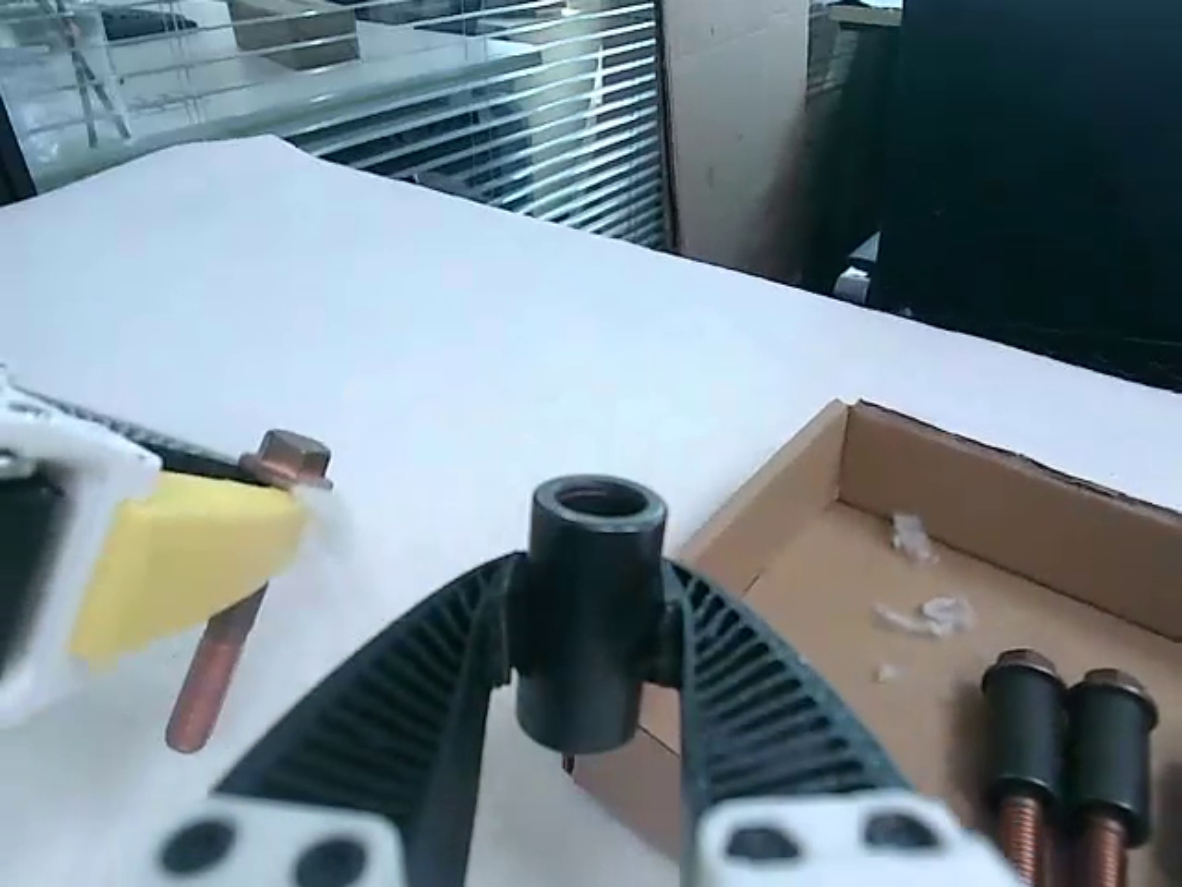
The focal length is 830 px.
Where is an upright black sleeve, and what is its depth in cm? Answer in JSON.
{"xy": [593, 536], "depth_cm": 11.9}
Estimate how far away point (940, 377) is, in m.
0.42
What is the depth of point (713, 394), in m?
0.40
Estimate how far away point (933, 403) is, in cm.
40.0
